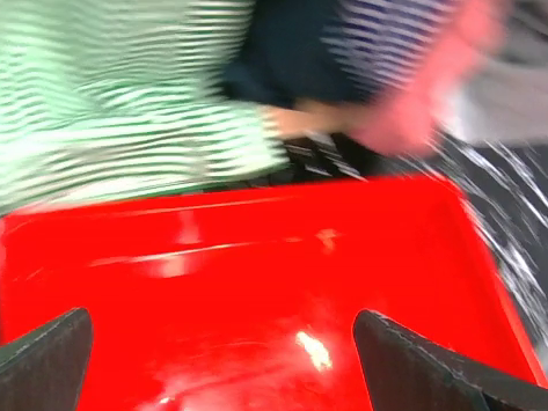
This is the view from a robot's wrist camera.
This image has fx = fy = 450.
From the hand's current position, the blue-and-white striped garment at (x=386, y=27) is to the right.
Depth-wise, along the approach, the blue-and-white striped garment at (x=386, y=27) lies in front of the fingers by 27.3 cm.
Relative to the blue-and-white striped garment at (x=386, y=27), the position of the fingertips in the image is lower.
